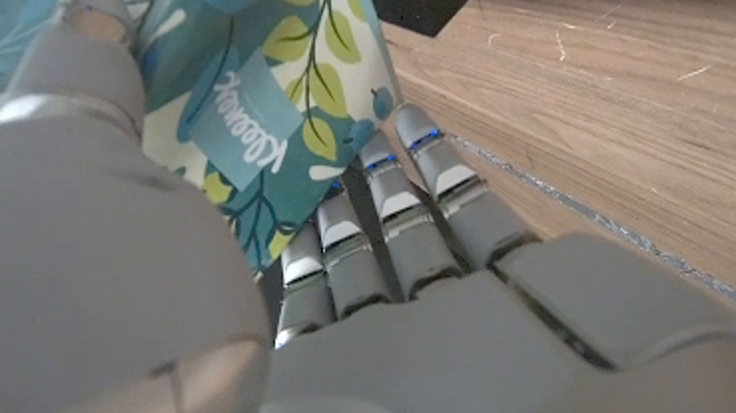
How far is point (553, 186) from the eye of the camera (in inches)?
15.63

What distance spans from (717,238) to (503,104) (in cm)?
16.0

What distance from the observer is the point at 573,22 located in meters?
0.238

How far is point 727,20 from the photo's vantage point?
176 mm

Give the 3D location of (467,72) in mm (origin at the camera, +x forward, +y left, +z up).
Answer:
(365, -81, 100)

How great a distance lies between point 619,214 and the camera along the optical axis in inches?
13.60

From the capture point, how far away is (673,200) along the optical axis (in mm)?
283

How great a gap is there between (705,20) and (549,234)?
32.5 centimetres

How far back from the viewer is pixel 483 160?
0.480m

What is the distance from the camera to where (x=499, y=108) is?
1.212 feet

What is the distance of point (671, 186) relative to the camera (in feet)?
0.899

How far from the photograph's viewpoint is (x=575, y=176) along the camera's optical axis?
35.5 cm

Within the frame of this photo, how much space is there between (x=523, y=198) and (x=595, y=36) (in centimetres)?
25.6

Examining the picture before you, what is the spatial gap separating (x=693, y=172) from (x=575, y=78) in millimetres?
79

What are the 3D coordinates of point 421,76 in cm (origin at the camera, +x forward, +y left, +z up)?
(44.4, -5.3, 11.9)

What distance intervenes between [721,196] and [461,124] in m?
0.242

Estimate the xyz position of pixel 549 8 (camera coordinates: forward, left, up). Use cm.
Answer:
(24.3, -9.8, 9.8)
